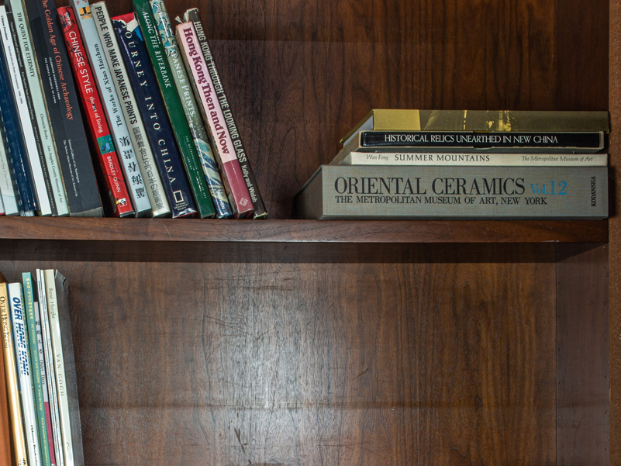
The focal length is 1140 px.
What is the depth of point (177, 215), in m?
1.44
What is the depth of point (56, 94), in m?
1.43
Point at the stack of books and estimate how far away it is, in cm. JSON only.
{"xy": [464, 166], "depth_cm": 144.3}
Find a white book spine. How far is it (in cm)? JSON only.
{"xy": [470, 158], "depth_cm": 144.5}
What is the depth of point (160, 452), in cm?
157.6
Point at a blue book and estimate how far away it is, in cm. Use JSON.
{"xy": [153, 116], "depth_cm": 144.5}
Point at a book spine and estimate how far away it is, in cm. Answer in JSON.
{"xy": [452, 193], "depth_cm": 144.2}
